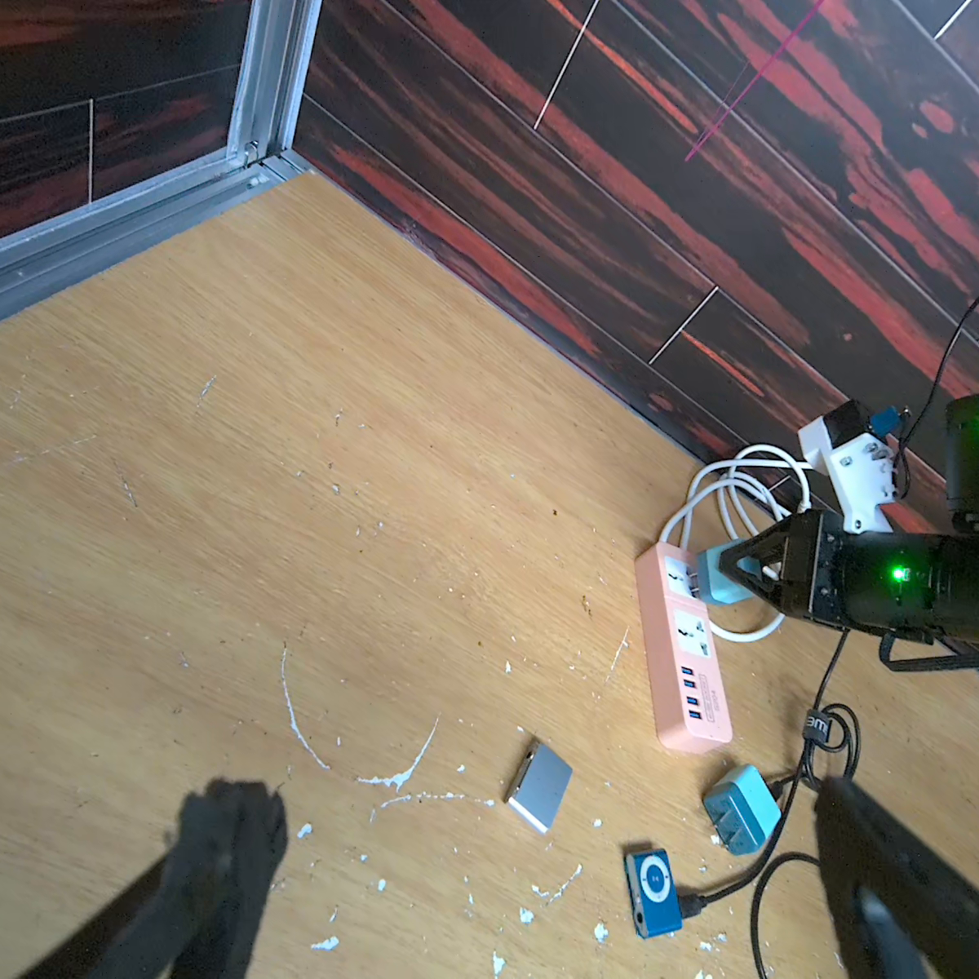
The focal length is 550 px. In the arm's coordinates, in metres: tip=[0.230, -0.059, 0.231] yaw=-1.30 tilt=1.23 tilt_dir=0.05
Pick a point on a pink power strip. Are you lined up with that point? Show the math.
Pink power strip: at (688, 653)
Going straight down, the gripper lands at: (261, 916)
Error right in the image ~ 0.259 m
Error up in the image ~ 0.166 m
Image right, in the arm's axes = (cos(yaw), sin(yaw)) = (cos(-1.30), sin(-1.30)) = (0.267, -0.964)
Image up, in the arm's axes = (-sin(yaw), cos(yaw)) = (0.964, 0.267)
Move = error right * image right + error up * image up = 0.259 * (0.267, -0.964) + 0.166 * (0.964, 0.267) = (0.229, -0.205) m
New position = tip + move = (0.230, -0.059) + (0.229, -0.205) = (0.459, -0.264) m
Distance to move = sqrt(0.229**2 + (-0.205)**2) = 0.307 m
Lined up (within 0.02 m)? 0.307 >= 0.02, so no
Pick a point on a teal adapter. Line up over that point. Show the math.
Teal adapter: at (744, 808)
Going straight down, the gripper lands at: (261, 916)
Error right in the image ~ 0.292 m
Error up in the image ~ 0.067 m
Image right, in the arm's axes = (cos(yaw), sin(yaw)) = (cos(-1.30), sin(-1.30)) = (0.267, -0.964)
Image up, in the arm's axes = (-sin(yaw), cos(yaw)) = (0.964, 0.267)
Move = error right * image right + error up * image up = 0.292 * (0.267, -0.964) + 0.067 * (0.964, 0.267) = (0.143, -0.264) m
New position = tip + move = (0.230, -0.059) + (0.143, -0.264) = (0.373, -0.323) m
Distance to move = sqrt(0.143**2 + (-0.264)**2) = 0.300 m
Lined up to begin with (within 0.02 m)? 0.300 >= 0.02, so no
